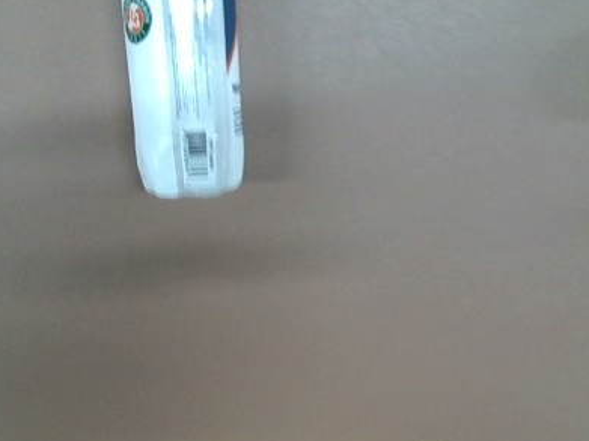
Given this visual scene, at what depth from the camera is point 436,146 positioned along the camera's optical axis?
0.45 meters

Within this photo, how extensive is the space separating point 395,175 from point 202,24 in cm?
18.5

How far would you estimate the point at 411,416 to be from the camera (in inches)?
20.30

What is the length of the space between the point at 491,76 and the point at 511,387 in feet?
0.88

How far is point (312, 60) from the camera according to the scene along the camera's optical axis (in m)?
0.43

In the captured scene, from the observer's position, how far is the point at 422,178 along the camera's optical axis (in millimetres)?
457

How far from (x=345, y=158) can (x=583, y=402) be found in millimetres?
310

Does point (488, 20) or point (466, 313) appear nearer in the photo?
point (488, 20)

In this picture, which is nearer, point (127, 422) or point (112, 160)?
point (112, 160)

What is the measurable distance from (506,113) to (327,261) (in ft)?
0.58

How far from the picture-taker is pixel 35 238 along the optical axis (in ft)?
1.52

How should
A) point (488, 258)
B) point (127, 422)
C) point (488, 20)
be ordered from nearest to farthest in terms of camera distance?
point (488, 20) < point (488, 258) < point (127, 422)

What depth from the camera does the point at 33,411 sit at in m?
0.51

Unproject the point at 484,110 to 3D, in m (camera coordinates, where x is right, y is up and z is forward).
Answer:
(0.142, 0.082, 0.444)

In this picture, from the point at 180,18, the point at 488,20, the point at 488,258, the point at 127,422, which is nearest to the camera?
the point at 180,18

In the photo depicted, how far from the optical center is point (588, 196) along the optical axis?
0.46 meters

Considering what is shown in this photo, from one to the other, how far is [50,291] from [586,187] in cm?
44.0

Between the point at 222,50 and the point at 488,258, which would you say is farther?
the point at 488,258

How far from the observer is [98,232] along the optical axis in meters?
0.46

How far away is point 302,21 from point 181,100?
0.12 meters

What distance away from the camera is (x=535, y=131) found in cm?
44.9

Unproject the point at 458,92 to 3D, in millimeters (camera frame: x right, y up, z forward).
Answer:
(122, 95, 440)

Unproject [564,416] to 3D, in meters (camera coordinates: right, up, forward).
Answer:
(0.243, -0.177, 0.519)
